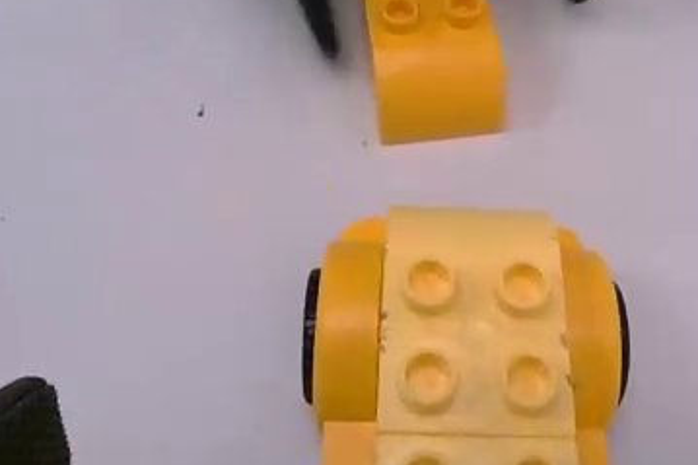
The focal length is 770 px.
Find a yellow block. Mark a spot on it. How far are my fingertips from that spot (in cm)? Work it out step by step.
Where the fingertips would meet: at (427, 417), depth ≈ 9.5 cm
Yellow block: at (440, 69), depth ≈ 18.6 cm
Ahead = object depth - fingertip depth = 18.6 - 9.5 = 9.1 cm
Right of the fingertips ≈ 0.4 cm
Down from the fingertips ≈ -5.1 cm
Straight-line distance = √(ahead² + right² + down²) = √(9.1² + 0.4² + (-5.1)²) = 10.4 cm
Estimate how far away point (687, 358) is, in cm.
16.7
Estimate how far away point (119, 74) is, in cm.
20.4
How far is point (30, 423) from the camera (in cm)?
8.8
